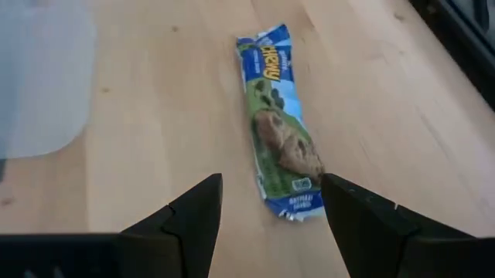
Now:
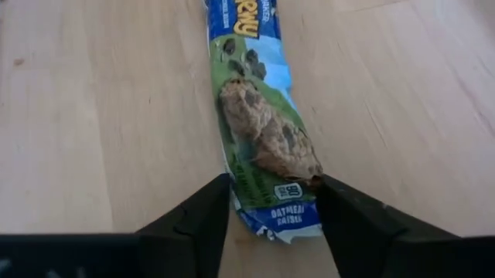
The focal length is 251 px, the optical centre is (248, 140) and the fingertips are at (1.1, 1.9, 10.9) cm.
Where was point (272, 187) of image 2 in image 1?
[290, 181]
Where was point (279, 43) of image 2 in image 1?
[293, 85]
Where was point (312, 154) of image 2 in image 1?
[318, 159]
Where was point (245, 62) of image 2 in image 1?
[271, 96]
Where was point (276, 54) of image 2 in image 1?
[291, 92]
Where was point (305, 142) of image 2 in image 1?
[313, 151]
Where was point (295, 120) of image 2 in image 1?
[306, 137]
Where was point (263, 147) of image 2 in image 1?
[284, 154]
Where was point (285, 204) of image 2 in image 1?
[299, 193]
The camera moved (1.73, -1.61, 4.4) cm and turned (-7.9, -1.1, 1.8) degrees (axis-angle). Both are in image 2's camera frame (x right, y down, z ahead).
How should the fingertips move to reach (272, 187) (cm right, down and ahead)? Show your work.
Match in image 1: (290, 181)
Lens distortion: small
With the camera's turn undone = (290, 181) rotated by (7.9, 1.1, -1.8) degrees = (295, 145)
Parallax in y = 145 - 187 = -42 px
Pixels from centre = 145 - 140 = 5 px
Depth = (focal length * move down - pixels from centre * move ahead) / parallax = (251 * (-1.61) - 5 * 4.4) / (-42) = (-404.11 - 22) / (-42) = -426.11 / (-42) = 10.1 cm
Right of the camera = (x - centre x) * depth / focal length = (272 - 248) * 10.1 / 251 = 1.0 cm
Down from the camera = (y - centre y) * depth / focal length = (187 - 140) * 10.1 / 251 = 1.9 cm
From the fingertips = (right, down, depth) - fingertips = (1.0, 1.9, 10.1) - (1.1, 1.9, 10.9) = (-0.1, 0.0, -0.8) cm
Between the fingers? yes
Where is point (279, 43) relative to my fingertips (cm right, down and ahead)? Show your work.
Match in image 1: (293, 85)
Lens distortion: small
With the camera's turn undone = (293, 85) rotated by (7.9, 1.1, -1.8) degrees = (298, 46)
Parallax in x = 298 - 279 = 19 px
Pixels from centre = 298 - 248 = 50 px
Depth = (focal length * move right - pixels from centre * move ahead) / parallax = (251 * 1.73 - 50 * 4.4) / 19 = (434.23 - 220) / 19 = 214.23 / 19 = 11.3 cm
Right of the camera = (x - centre x) * depth / focal length = (279 - 248) * 11.3 / 251 = 1.4 cm
Down from the camera = (y - centre y) * depth / focal length = (43 - 140) * 11.3 / 251 = -4.4 cm
From the fingertips = (right, down, depth) - fingertips = (1.4, -4.4, 11.3) - (1.1, 1.9, 10.9) = (0.3, -6.3, 0.4) cm
Between the fingers? no
